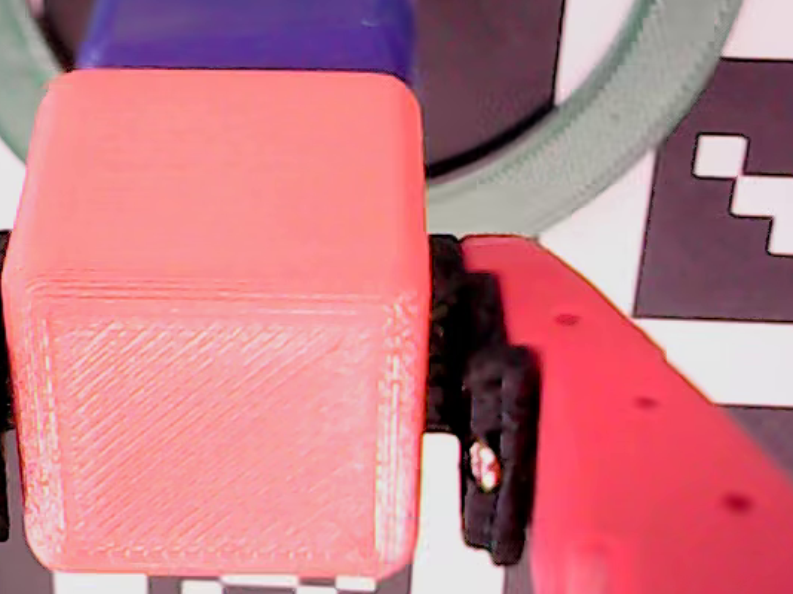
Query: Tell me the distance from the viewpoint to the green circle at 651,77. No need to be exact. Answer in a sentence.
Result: The camera sees the green circle at 651,77 at a depth of 22 centimeters.
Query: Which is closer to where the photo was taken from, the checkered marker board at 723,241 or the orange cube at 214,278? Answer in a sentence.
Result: Of the checkered marker board at 723,241 and the orange cube at 214,278, the shallower in depth is the orange cube.
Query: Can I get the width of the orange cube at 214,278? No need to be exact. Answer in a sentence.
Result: A gripper closing on the orange cube at 214,278 needs an opening of about 4 centimeters.
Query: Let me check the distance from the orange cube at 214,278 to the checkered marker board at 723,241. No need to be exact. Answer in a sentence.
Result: Taking depth into account, the orange cube at 214,278 and the checkered marker board at 723,241 are 16 centimeters apart.
